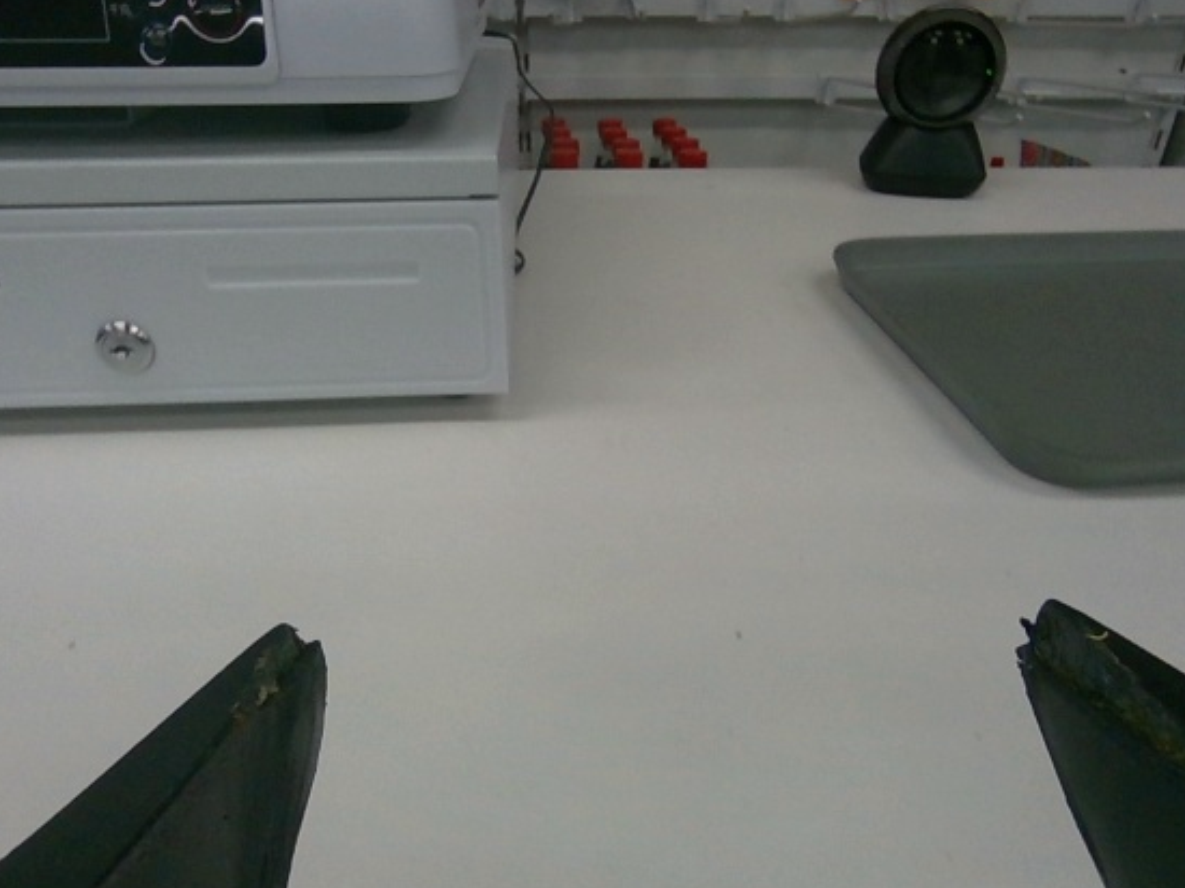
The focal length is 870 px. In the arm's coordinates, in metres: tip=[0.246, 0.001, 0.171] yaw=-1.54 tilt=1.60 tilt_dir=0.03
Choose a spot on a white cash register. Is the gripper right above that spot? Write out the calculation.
White cash register: at (186, 173)
Going straight down, the gripper lands: below the picture
Gap right in the picture ≈ -0.150 m
Gap up in the picture ≈ 0.241 m
Picture right, in the arm's axes = (cos(yaw), sin(yaw)) = (cos(-1.54), sin(-1.54)) = (0.031, -1.000)
Picture up, in the arm's axes = (-sin(yaw), cos(yaw)) = (1.000, 0.031)
Move = gap right · picture right + gap up · picture up = -0.150 · (0.031, -1.000) + 0.241 · (1.000, 0.031) = (0.236, 0.157) m
Goal = tip + move = (0.246, 0.001) + (0.236, 0.157) = (0.482, 0.158) m
Length of the move = √(0.236² + 0.157²) = 0.283 m
Lined up (within 0.02 m)? 0.283 ≥ 0.02, so no
